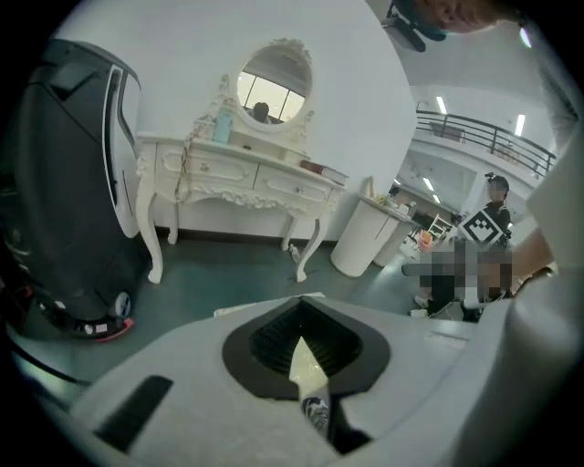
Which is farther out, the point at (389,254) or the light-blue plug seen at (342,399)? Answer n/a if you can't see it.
n/a
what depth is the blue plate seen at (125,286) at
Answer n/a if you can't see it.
n/a
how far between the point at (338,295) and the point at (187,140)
128 cm
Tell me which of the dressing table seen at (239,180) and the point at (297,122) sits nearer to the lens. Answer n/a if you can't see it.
the dressing table seen at (239,180)
